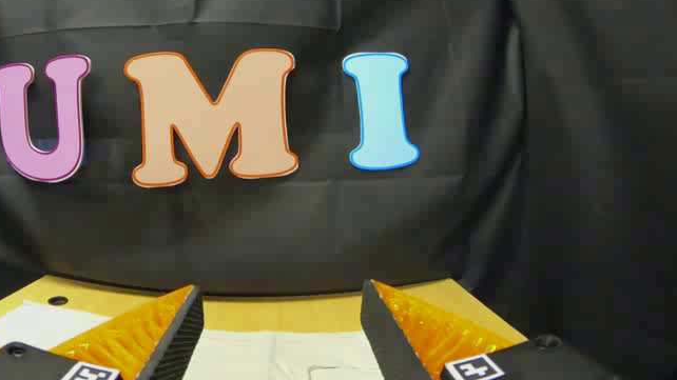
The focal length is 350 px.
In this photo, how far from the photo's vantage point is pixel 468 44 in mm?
743

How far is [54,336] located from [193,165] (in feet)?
1.555

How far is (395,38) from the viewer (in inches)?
26.96

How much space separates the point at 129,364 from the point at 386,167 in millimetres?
656

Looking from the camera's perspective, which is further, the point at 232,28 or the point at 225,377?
the point at 232,28

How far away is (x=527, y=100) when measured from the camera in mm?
828

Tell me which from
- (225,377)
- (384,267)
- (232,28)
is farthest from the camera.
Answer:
(384,267)

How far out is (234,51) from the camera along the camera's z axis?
56.5cm

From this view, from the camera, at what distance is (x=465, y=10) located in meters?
0.749

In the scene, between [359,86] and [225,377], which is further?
[359,86]

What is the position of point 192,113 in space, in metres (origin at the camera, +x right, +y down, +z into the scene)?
(-0.265, -0.157, 0.560)

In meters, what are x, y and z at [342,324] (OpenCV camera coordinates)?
(0.018, 0.304, 0.623)

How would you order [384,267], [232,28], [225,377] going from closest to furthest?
[225,377] < [232,28] < [384,267]

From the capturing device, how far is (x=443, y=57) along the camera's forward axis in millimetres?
732

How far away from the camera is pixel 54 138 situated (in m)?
0.470

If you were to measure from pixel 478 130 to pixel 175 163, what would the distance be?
2.232 ft

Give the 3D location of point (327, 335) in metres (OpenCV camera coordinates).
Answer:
(-0.008, 0.303, 0.569)

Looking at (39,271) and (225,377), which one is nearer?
(225,377)

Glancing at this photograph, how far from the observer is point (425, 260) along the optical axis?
0.803m

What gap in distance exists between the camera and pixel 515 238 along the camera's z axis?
875 millimetres

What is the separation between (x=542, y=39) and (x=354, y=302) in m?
0.927

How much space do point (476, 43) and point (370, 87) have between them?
1.167 feet

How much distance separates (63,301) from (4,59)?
60.5 centimetres
